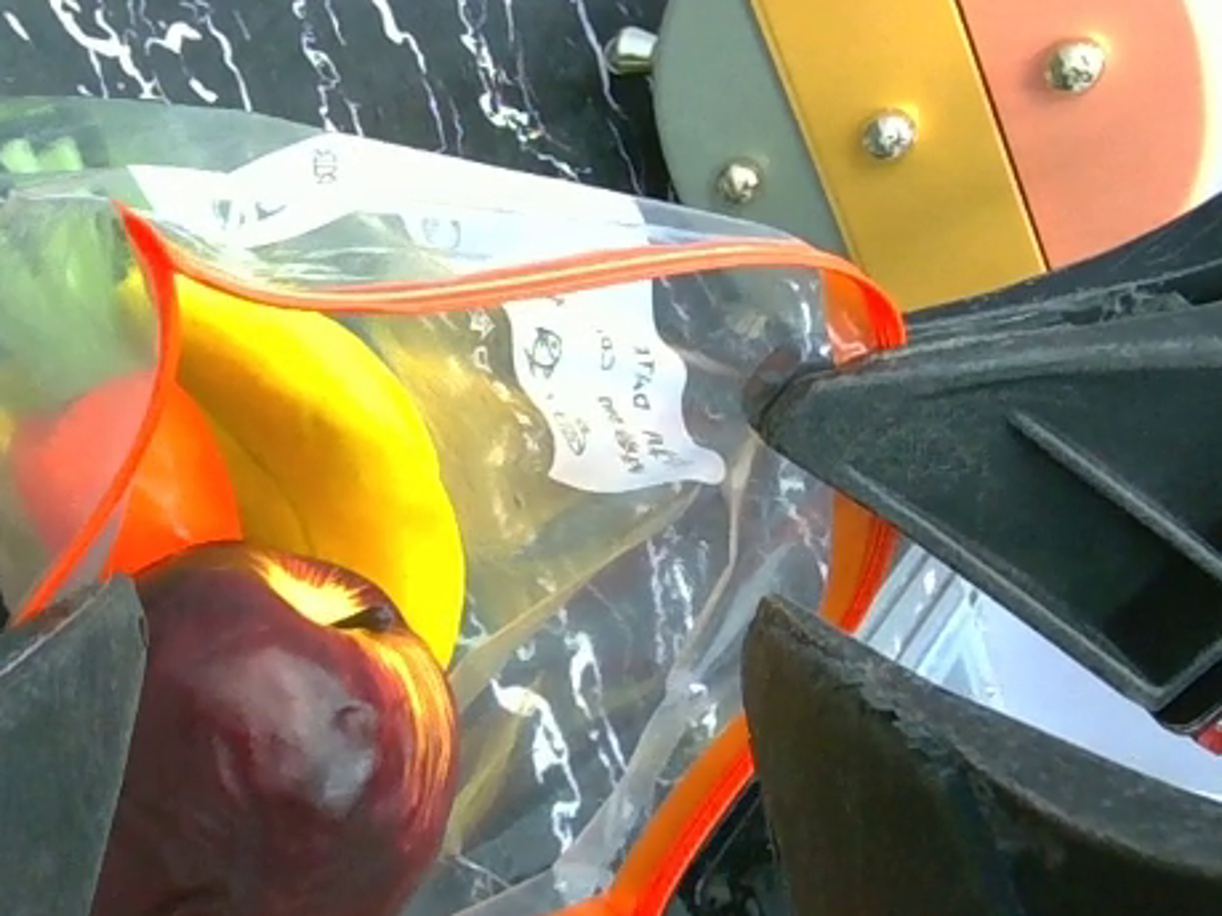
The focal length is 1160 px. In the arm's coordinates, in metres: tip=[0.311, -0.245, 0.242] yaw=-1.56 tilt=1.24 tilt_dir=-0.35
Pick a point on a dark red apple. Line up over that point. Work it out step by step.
Dark red apple: at (286, 794)
Where the gripper would land: (248, 633)
Error right in the picture ≈ 0.005 m
Error up in the picture ≈ -0.024 m
Picture right, in the arm's axes = (cos(yaw), sin(yaw)) = (cos(-1.56), sin(-1.56)) = (0.011, -1.000)
Picture up, in the arm's axes = (-sin(yaw), cos(yaw)) = (1.000, 0.011)
Move = error right × picture right + error up × picture up = 0.005 × (0.011, -1.000) + (-0.024) × (1.000, 0.011) = (-0.024, -0.005) m
Goal = tip + move = (0.311, -0.245) + (-0.024, -0.005) = (0.287, -0.250) m
Distance to move = √((-0.024)² + (-0.005)²) = 0.025 m
Lined up to begin with (within 0.02 m)? 0.025 ≥ 0.02, so no
